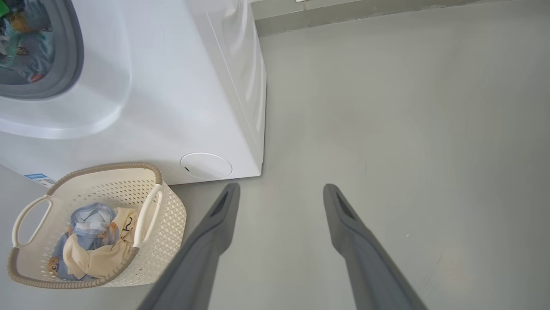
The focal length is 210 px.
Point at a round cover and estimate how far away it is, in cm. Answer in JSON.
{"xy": [206, 165], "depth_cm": 43.4}
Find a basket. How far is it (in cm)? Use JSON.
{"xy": [108, 168], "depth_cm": 41.9}
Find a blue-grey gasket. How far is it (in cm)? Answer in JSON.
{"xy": [65, 51], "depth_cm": 25.3}
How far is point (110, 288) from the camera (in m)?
0.409
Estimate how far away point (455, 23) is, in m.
0.703
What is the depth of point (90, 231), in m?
0.408
